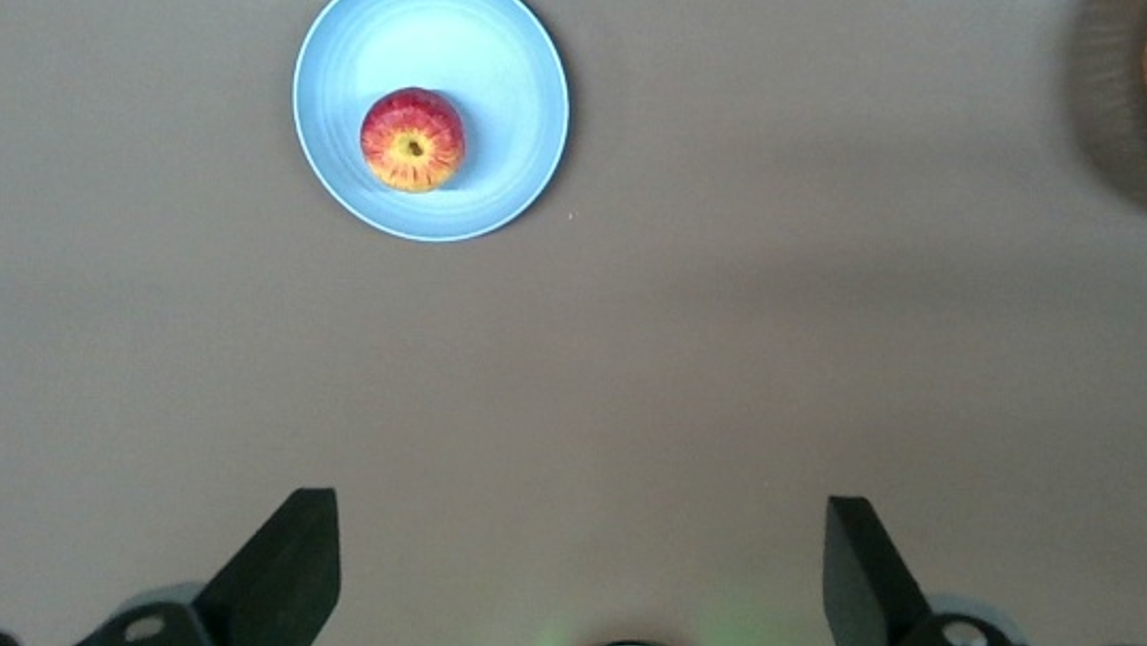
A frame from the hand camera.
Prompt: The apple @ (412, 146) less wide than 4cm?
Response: no

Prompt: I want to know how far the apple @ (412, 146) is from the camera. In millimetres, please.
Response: 563mm or so.

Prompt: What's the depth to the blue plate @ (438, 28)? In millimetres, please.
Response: Estimated at 600mm.

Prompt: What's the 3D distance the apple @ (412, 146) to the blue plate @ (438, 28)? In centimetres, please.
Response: I get 9.7cm.

